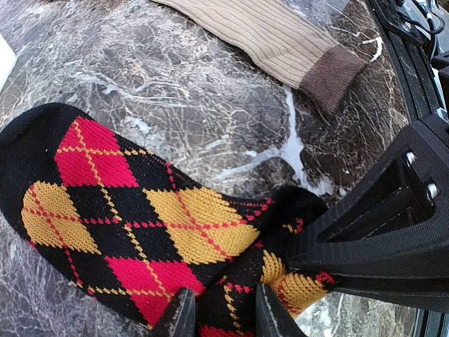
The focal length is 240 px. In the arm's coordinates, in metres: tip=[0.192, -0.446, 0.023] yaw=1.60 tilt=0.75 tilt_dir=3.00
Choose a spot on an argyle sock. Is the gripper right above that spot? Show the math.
Argyle sock: at (135, 232)
Going straight down, the gripper lands at: (224, 296)
Offset right in the picture ≈ -0.039 m
Offset up in the picture ≈ 0.028 m
Picture right, in the arm's axes = (cos(yaw), sin(yaw)) = (cos(1.60), sin(1.60)) = (-0.029, 1.000)
Picture up, in the arm's axes = (-sin(yaw), cos(yaw)) = (-1.000, -0.029)
Move = offset right × picture right + offset up × picture up = -0.039 × (-0.029, 1.000) + 0.028 × (-1.000, -0.029) = (-0.027, -0.040) m
New position = tip + move = (0.192, -0.446) + (-0.027, -0.040) = (0.165, -0.486) m
Length of the move = √((-0.027)² + (-0.040)²) = 0.048 m
Lined up (within 0.02 m)? 0.048 ≥ 0.02, so no
